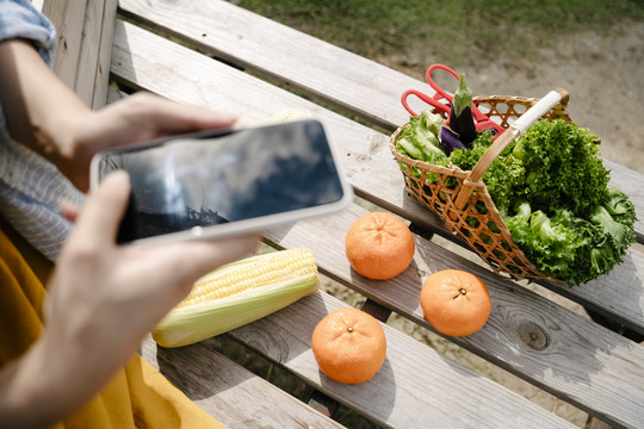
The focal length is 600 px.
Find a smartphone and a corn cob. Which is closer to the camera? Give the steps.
Smartphone: pixel (227, 181), depth ≈ 39.8 cm
Corn cob: pixel (239, 296), depth ≈ 54.8 cm
Depths: 39.8 < 54.8
Closer: smartphone
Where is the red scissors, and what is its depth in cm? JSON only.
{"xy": [449, 99], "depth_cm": 61.7}
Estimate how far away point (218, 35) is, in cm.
71.9
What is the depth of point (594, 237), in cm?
53.1
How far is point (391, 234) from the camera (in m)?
0.561
